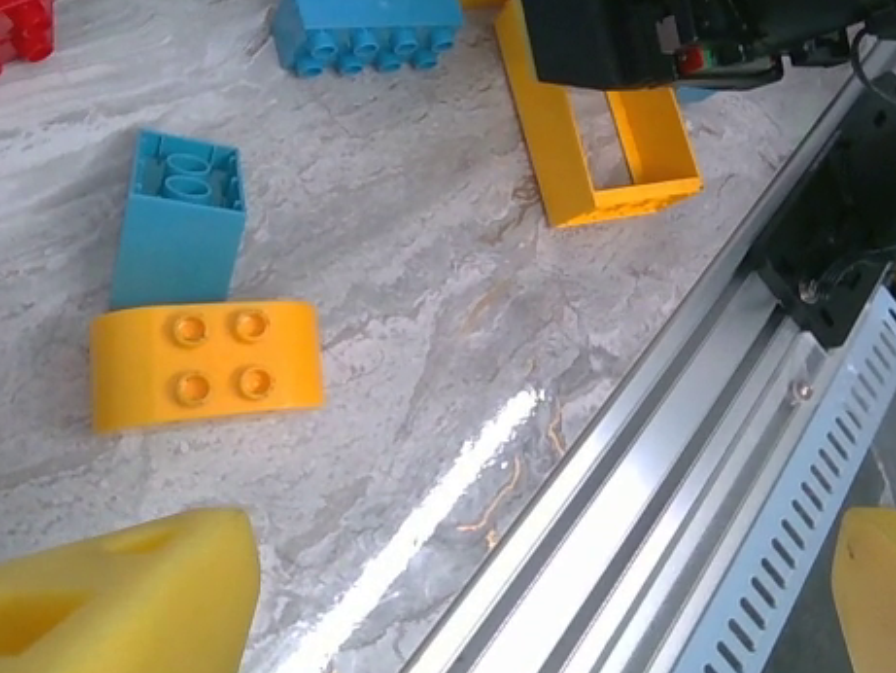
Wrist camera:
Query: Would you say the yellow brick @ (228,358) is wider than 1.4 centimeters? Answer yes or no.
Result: yes
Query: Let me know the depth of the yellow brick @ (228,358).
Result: 8.2 inches
